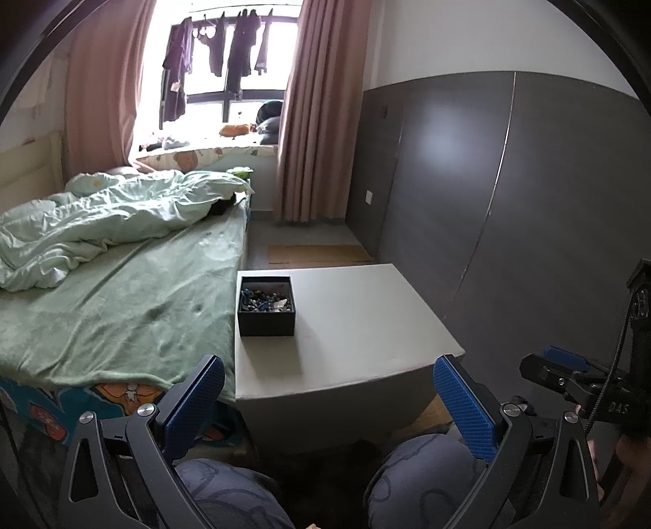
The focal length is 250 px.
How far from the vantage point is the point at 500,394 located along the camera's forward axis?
2.123 feet

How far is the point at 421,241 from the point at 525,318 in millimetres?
636

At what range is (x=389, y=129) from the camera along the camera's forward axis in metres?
1.280

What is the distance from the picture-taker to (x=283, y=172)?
170.2cm

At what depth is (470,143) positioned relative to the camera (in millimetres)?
721

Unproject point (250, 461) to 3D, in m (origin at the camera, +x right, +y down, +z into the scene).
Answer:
(-0.172, 0.398, 0.438)

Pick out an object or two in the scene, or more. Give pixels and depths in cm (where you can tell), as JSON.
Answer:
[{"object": "dark grey wall", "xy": [508, 203], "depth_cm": 61.8}, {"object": "black open box", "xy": [267, 305]}, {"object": "white table", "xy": [358, 325], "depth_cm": 50.1}]

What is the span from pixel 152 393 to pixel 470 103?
1.257 metres

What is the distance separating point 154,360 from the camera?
0.352 meters

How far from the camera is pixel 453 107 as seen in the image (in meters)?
0.756

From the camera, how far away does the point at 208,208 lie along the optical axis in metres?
0.858

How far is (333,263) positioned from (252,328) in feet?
3.817

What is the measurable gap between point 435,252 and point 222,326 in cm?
90.8

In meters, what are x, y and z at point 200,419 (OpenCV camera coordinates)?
(-0.051, 0.055, 0.080)

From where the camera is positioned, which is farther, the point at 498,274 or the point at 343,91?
the point at 343,91

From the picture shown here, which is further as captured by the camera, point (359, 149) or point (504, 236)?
point (359, 149)

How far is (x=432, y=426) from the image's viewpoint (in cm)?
71.1

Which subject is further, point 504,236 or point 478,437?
point 504,236
